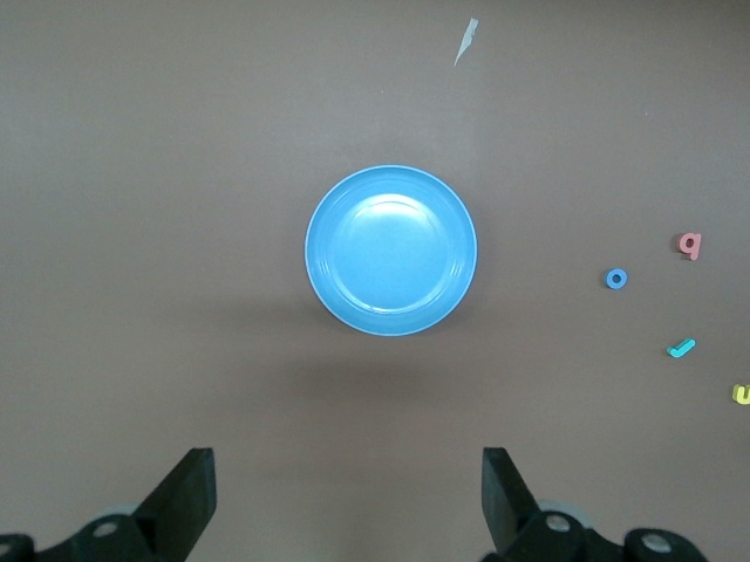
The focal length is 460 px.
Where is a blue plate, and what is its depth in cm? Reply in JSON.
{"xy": [391, 237], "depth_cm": 54.0}
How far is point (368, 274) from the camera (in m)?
0.545
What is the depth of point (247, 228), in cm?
54.1
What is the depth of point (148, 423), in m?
0.574
